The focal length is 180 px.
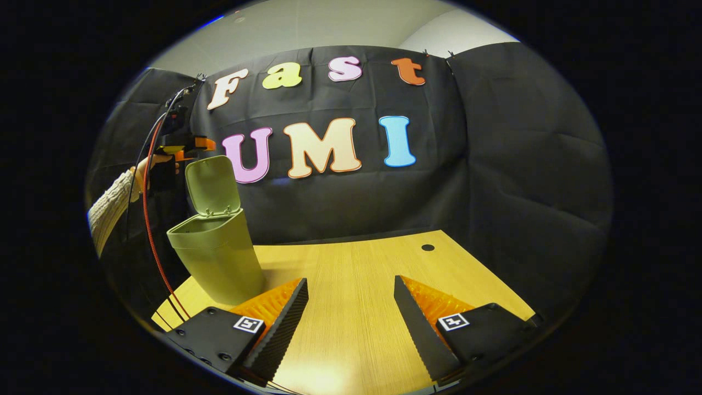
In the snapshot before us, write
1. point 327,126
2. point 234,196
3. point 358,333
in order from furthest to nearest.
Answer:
point 327,126 > point 234,196 > point 358,333

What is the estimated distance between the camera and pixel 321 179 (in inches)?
32.88

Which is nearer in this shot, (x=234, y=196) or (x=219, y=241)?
(x=219, y=241)

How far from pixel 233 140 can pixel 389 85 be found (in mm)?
890

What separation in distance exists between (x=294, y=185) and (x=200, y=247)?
0.588 meters

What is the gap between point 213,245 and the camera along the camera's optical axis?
0.946ft

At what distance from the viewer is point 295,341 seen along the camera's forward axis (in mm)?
263

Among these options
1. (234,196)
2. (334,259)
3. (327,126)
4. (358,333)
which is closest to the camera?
(358,333)

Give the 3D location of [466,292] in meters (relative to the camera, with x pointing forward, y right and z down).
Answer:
(0.366, 0.334, 0.292)

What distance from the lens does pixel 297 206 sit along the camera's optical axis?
0.845m

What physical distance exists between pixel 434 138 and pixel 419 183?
0.945 ft

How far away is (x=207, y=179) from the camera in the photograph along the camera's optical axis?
1.246ft

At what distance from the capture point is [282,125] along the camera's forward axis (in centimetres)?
78.4

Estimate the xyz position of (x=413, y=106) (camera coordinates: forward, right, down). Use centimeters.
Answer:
(81.2, 33.0, -55.5)

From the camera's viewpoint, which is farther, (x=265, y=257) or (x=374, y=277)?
(x=265, y=257)

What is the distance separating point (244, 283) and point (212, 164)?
1.210 ft

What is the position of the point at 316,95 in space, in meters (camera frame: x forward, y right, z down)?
(0.775, -0.166, -0.598)

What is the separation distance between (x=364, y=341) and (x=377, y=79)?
3.952ft

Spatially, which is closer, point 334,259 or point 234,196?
point 234,196

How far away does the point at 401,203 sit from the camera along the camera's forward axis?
880 millimetres

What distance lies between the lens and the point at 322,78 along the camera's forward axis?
0.761 m

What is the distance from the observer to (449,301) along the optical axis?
8.9 cm

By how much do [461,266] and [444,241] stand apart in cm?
21.3
